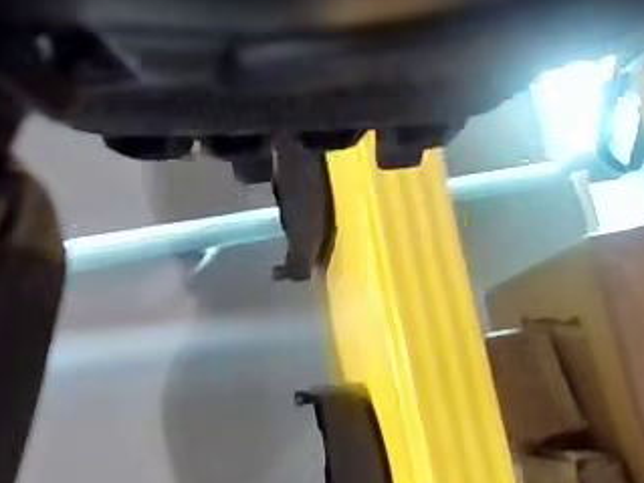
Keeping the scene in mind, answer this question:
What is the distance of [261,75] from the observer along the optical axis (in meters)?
0.061

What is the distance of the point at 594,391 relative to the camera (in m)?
0.824

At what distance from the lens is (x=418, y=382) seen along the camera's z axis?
34.4 centimetres

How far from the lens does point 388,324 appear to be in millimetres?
354

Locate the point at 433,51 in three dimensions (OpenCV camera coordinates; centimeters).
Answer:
(1.0, -1.8, 6.1)

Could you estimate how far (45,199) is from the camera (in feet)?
0.195

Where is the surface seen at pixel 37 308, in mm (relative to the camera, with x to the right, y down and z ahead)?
(-29, 7, 58)

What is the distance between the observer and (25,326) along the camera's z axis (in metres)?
0.057

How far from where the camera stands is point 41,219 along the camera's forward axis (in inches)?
2.27

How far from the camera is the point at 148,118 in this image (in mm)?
67

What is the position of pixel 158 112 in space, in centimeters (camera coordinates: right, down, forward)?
(-1.8, -1.4, 6.6)

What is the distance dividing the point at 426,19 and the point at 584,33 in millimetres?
16

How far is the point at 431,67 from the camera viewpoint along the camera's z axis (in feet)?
0.211

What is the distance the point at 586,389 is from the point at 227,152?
857mm

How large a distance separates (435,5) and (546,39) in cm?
1.3
